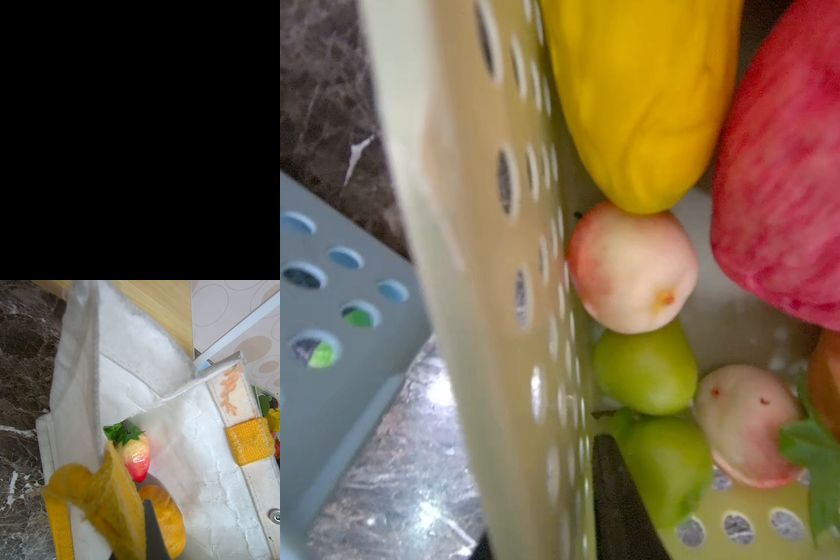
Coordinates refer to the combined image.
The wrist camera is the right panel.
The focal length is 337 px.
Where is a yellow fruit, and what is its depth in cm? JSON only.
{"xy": [641, 79], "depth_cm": 6.2}
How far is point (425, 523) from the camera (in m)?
0.157
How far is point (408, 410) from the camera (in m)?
0.139
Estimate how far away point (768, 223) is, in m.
0.065
